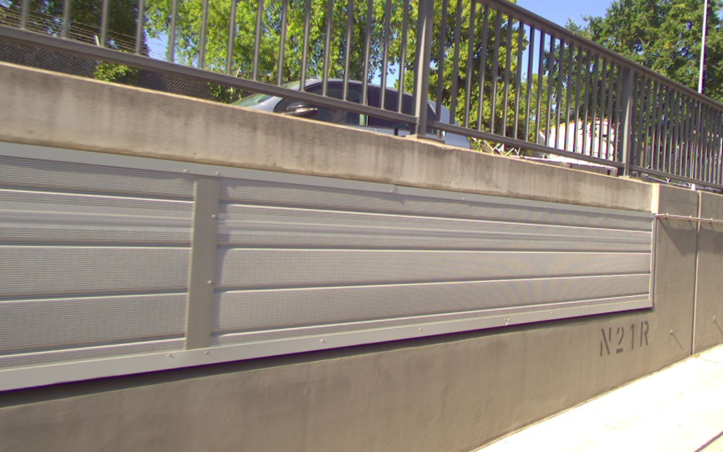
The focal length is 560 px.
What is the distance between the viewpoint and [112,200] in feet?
6.55

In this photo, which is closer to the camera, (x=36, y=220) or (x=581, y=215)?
(x=36, y=220)

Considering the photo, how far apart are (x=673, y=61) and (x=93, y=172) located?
41.6m

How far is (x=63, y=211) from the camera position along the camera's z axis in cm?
192

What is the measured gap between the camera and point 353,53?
2847mm

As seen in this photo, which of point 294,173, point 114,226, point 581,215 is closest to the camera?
point 114,226

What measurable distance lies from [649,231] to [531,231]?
166 centimetres

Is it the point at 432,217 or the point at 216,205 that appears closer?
the point at 216,205

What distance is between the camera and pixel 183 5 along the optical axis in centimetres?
227

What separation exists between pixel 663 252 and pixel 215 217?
4007mm

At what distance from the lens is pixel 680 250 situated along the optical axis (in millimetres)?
4879

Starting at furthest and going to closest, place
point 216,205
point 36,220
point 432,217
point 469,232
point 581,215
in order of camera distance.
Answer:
point 581,215 > point 469,232 > point 432,217 > point 216,205 > point 36,220

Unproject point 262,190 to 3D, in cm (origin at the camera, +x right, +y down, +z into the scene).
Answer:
(-41, -15, 237)

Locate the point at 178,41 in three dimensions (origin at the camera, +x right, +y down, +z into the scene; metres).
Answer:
(-0.76, -0.74, 2.34)

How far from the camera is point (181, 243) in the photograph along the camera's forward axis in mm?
2162

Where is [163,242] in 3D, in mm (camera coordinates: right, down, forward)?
(-735, 58, 2116)

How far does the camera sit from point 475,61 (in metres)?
3.39

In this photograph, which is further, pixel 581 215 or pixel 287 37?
pixel 581 215

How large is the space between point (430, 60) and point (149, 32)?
63.3 inches

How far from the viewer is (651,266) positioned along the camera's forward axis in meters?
4.57

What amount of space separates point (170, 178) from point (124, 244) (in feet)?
0.94

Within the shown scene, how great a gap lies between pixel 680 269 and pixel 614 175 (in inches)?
42.6

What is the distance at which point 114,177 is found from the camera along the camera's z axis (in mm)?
2005
